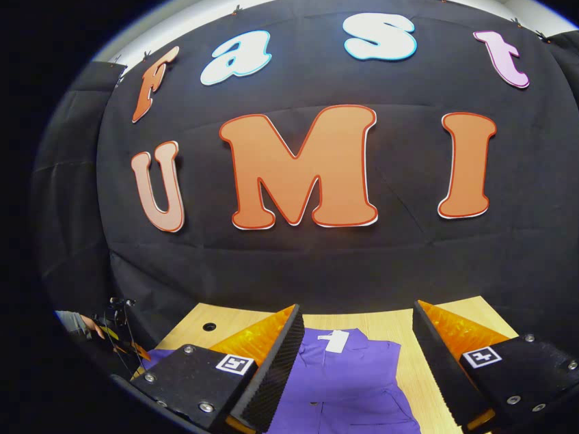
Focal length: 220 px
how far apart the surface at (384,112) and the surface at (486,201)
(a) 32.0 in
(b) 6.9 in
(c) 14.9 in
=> c
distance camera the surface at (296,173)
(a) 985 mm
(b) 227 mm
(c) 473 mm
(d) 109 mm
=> c
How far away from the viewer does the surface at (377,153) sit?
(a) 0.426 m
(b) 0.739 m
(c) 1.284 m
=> a
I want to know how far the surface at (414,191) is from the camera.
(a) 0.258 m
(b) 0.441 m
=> b
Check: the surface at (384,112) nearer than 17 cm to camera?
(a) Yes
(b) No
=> b
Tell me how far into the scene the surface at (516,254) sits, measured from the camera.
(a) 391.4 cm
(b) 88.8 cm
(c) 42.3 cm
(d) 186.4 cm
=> c
